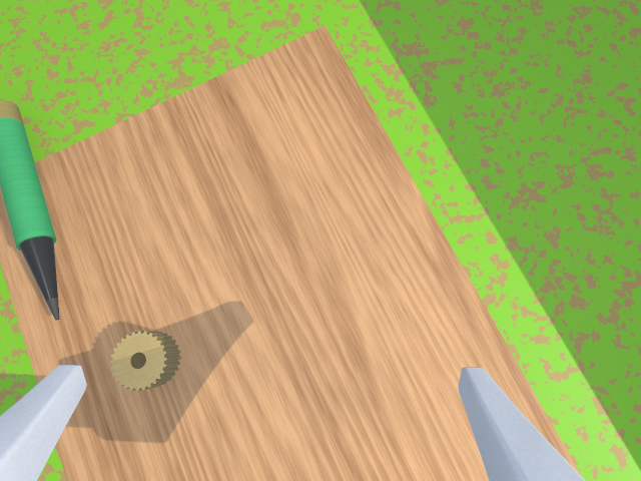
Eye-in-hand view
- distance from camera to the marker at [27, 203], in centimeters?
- 22.6 cm or so.
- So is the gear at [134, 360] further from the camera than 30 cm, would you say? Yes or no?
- No
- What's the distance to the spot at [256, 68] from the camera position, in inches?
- 9.9 in or so.
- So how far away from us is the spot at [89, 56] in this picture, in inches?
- It's 10.3 in away.
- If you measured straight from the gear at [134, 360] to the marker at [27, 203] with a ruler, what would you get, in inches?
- Roughly 3.9 in.
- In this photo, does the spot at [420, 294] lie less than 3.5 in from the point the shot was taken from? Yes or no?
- No
